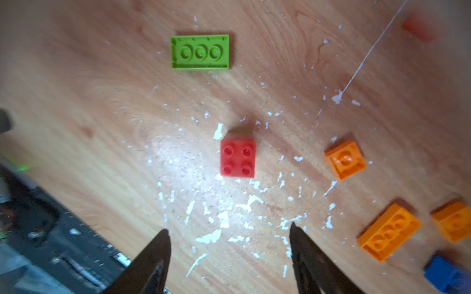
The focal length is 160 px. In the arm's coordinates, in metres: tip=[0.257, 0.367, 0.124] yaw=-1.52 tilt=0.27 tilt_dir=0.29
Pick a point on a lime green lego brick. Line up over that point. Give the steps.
Lime green lego brick: at (198, 52)
Going straight down, the gripper lands at: (238, 166)
Error right in the picture ~ -0.045 m
Error up in the picture ~ 0.124 m
Picture right, in the arm's axes = (cos(yaw), sin(yaw)) = (cos(-1.52), sin(-1.52)) = (0.051, -0.999)
Picture up, in the arm's axes = (-sin(yaw), cos(yaw)) = (0.999, 0.051)
Move = error right * picture right + error up * picture up = -0.045 * (0.051, -0.999) + 0.124 * (0.999, 0.051) = (0.122, 0.051) m
Goal = tip + move = (0.257, 0.367) + (0.122, 0.051) = (0.379, 0.418) m
Length of the move = sqrt(0.122**2 + 0.051**2) = 0.132 m
Already lined up (within 0.02 m)? 0.132 >= 0.02, so no
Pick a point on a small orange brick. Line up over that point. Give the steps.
Small orange brick: at (396, 225)
Going straight down, the gripper lands at: (238, 166)
Error right in the picture ~ 0.191 m
Error up in the picture ~ -0.060 m
Picture right, in the arm's axes = (cos(yaw), sin(yaw)) = (cos(-1.52), sin(-1.52)) = (0.051, -0.999)
Picture up, in the arm's axes = (-sin(yaw), cos(yaw)) = (0.999, 0.051)
Move = error right * picture right + error up * picture up = 0.191 * (0.051, -0.999) + (-0.060) * (0.999, 0.051) = (-0.050, -0.194) m
Goal = tip + move = (0.257, 0.367) + (-0.050, -0.194) = (0.207, 0.173) m
Length of the move = sqrt((-0.050)**2 + (-0.194)**2) = 0.200 m
Already lined up (within 0.02 m)? 0.200 >= 0.02, so no
